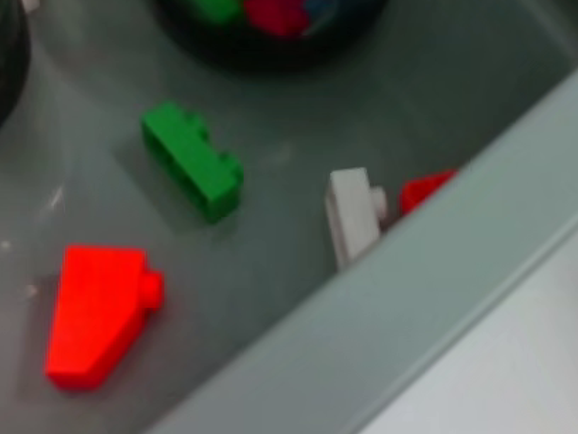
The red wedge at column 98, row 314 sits twenty centimetres from the camera.
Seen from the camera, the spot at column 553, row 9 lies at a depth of twenty-five centimetres.
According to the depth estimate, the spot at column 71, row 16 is twenty-four centimetres from the camera.
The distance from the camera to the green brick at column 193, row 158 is twenty-one centimetres.
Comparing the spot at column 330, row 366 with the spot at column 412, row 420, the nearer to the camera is the spot at column 330, row 366.
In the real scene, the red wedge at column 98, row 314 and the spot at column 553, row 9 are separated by fifteen centimetres, point to point.
